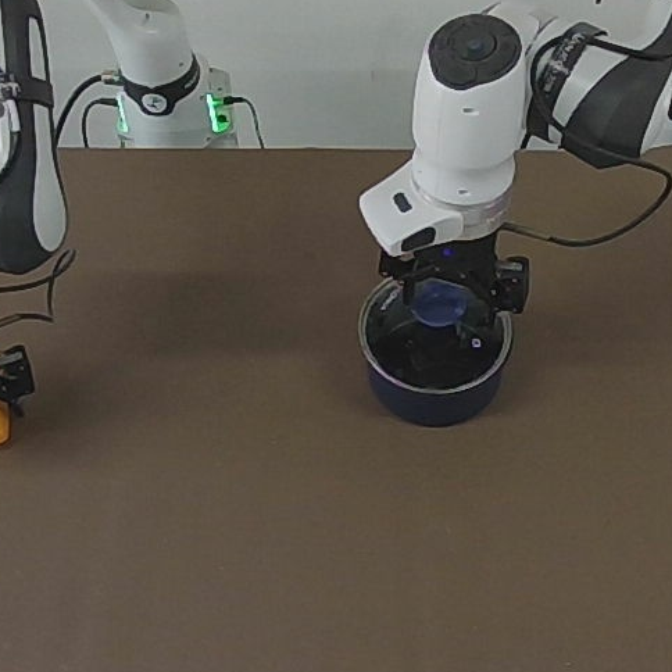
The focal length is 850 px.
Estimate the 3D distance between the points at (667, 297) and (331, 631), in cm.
58.4
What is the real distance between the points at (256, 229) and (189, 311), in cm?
15.2
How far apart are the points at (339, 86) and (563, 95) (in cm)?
135.2
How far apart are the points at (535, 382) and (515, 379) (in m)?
0.024
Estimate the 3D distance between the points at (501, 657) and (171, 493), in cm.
38.6
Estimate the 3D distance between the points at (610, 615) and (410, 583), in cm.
20.3
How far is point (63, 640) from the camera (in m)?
0.832
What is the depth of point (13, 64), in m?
0.734
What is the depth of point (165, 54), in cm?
124.4
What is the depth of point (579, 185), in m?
1.209
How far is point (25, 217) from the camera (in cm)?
73.5
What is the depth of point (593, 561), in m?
0.887
